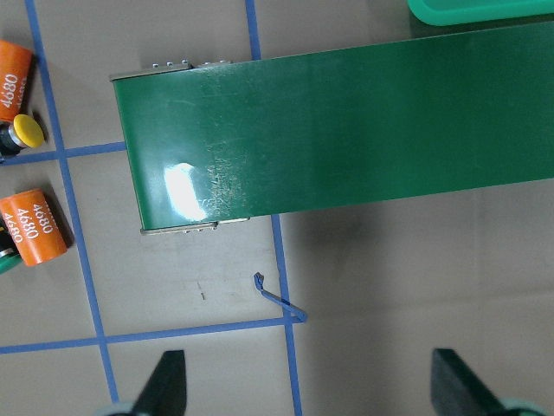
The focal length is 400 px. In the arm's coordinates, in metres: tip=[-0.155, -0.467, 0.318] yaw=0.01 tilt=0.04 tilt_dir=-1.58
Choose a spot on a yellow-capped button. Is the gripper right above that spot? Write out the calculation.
Yellow-capped button: pixel (28, 130)
Going straight down, the gripper lands at: (291, 216)
Offset right in the picture ≈ -0.290 m
Offset up in the picture ≈ 0.106 m
Picture right, in the arm's axes = (cos(yaw), sin(yaw)) = (cos(0.01), sin(0.01)) = (1.000, 0.010)
Picture up, in the arm's axes = (-sin(yaw), cos(yaw)) = (-0.010, 1.000)
Move = offset right * picture right + offset up * picture up = -0.290 * (1.000, 0.010) + 0.106 * (-0.010, 1.000) = (-0.291, 0.103) m
New position = tip + move = (-0.155, -0.467) + (-0.291, 0.103) = (-0.446, -0.364) m
Distance to move = sqrt((-0.291)^2 + 0.103^2) = 0.309 m
Lined up (within 0.02 m)? 0.309 >= 0.02, so no
